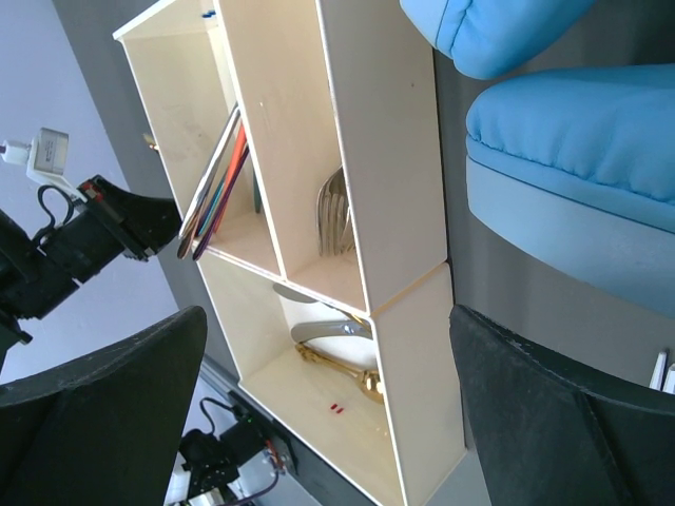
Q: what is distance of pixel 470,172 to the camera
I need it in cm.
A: Approximately 12.9 centimetres.
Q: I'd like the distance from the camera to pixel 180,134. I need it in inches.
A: Approximately 13.4 inches.
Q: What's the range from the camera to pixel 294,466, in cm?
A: Approximately 65.6 centimetres.
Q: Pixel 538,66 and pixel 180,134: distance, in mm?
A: Approximately 274 millimetres.
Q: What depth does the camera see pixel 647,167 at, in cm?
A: Approximately 8.0 centimetres.
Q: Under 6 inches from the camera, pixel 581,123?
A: Yep.
